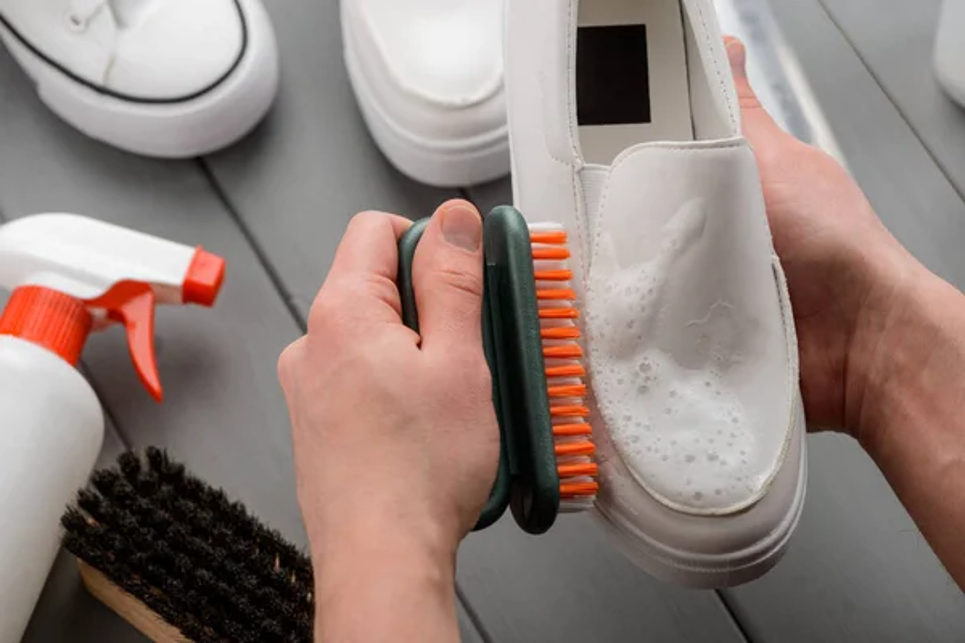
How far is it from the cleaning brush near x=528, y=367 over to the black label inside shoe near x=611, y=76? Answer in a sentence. I get 194 mm.
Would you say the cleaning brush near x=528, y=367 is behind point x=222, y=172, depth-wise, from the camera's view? Nope
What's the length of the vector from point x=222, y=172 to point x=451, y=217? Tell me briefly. approx 280 mm
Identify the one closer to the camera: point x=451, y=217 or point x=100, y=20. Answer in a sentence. That would be point x=451, y=217.
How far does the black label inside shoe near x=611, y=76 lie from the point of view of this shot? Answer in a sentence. I'd say 772 mm.
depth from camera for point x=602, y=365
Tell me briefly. Roughly 697 mm.
